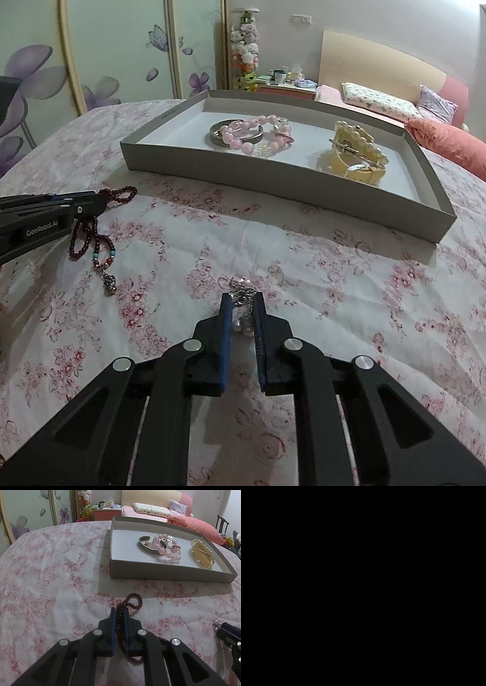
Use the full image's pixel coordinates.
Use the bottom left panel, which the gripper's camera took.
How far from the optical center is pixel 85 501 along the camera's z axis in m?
1.382

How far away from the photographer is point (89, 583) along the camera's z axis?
6.13 inches

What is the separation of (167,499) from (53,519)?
2.001m

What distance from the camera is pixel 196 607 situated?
0.142 m

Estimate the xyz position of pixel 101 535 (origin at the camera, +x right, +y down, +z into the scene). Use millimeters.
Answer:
(-47, -130, 250)

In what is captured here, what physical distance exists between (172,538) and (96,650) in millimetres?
278

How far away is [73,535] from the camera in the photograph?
24.7cm

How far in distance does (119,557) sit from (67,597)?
0.112 m

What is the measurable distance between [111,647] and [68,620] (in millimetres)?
76

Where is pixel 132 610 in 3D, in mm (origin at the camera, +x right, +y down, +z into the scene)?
(15, 28, 135)

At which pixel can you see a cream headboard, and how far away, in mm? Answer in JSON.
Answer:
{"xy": [148, 493], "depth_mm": 1397}

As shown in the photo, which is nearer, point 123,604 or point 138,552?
point 123,604

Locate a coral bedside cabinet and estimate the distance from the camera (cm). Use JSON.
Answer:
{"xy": [107, 513], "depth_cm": 151.1}

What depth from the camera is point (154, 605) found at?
141 millimetres

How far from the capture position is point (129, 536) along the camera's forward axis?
251 mm

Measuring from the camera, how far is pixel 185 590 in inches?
6.34

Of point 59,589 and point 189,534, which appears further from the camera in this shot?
point 189,534

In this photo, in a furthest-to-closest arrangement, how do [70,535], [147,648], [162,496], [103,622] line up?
[162,496]
[70,535]
[103,622]
[147,648]

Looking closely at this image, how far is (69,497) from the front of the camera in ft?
3.972
